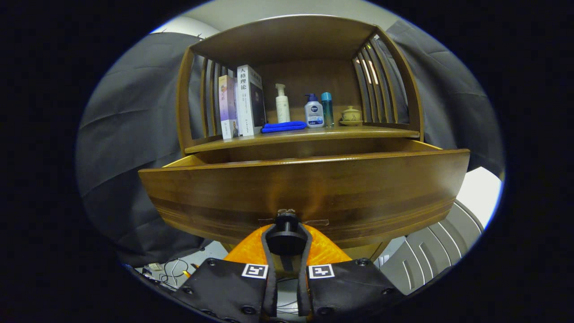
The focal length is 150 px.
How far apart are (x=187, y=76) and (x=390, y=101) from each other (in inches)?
21.60

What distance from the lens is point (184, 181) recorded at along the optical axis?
144mm

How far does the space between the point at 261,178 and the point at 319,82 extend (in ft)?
1.843

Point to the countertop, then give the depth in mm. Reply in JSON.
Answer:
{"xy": [358, 131], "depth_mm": 227}

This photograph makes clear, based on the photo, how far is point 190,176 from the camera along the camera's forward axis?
5.49 inches

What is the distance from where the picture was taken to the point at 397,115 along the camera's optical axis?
0.284m

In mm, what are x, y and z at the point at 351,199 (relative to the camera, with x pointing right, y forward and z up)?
(57, 126, -35)

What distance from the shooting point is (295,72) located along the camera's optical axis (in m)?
0.486

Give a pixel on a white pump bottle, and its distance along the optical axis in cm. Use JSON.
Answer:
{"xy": [282, 104], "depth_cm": 45.0}

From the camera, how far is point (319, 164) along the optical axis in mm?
118

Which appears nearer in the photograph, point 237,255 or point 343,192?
point 237,255

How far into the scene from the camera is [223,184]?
13.6cm

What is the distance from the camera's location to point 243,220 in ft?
0.493

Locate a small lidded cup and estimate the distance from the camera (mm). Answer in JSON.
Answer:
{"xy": [350, 115], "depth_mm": 439}

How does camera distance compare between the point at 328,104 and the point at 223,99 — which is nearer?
the point at 223,99

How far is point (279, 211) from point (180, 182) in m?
0.129

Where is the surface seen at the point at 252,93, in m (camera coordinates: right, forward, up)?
(-0.117, 0.388, 0.260)

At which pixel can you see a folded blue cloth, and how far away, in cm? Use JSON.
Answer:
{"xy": [283, 128], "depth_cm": 41.9}

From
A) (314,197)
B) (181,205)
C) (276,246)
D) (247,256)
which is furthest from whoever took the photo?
(181,205)

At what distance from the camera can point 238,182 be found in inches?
5.24

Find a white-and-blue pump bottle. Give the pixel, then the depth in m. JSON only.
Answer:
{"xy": [314, 111], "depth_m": 0.443}

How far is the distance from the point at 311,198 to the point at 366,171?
0.056 metres
